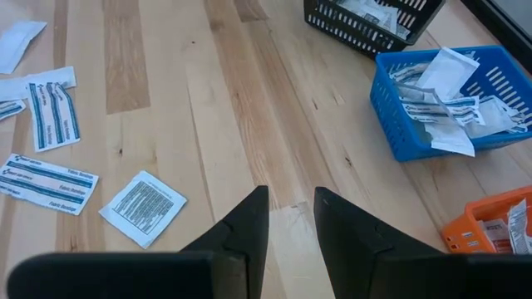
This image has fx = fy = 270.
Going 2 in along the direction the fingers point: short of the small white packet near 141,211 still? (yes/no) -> Yes
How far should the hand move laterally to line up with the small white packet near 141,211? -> 12.1 cm left
